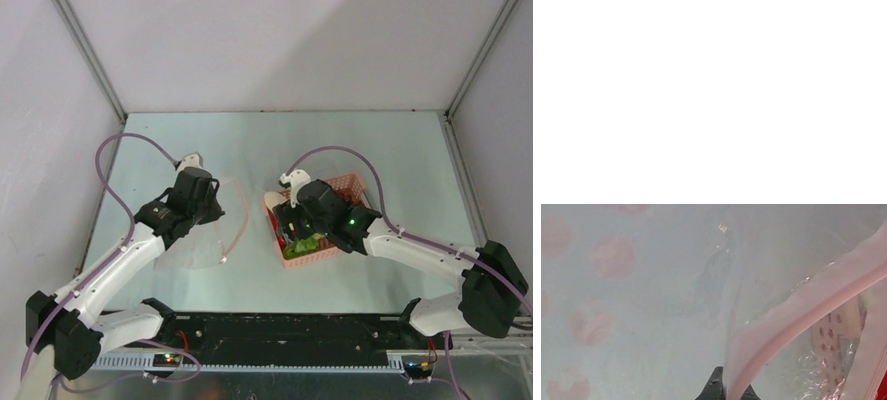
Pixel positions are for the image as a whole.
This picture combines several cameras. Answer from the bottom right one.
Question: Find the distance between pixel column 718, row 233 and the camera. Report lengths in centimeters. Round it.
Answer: 30

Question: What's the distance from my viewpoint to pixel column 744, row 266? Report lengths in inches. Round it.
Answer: 12

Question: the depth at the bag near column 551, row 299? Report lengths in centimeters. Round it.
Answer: 27

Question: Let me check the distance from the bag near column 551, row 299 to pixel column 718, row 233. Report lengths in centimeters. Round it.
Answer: 14

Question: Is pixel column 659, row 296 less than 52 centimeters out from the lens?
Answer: yes

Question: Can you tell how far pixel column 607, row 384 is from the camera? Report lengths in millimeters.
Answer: 282

